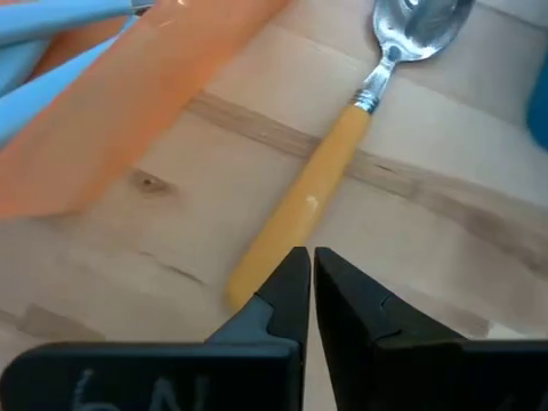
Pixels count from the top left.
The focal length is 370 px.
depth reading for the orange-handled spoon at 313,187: 6.1 inches
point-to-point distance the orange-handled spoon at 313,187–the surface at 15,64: 5.2 inches
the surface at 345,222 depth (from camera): 6.4 inches
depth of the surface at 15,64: 6.0 inches
